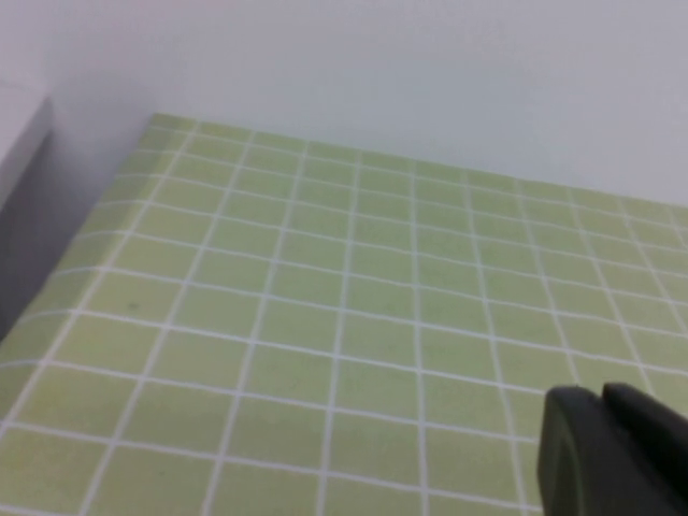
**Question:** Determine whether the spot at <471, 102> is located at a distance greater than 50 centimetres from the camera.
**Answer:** Yes.

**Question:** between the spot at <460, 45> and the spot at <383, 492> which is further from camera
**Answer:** The spot at <460, 45>.

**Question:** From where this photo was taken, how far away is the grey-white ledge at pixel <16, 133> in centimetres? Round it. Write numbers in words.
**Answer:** Sixty-four centimetres.

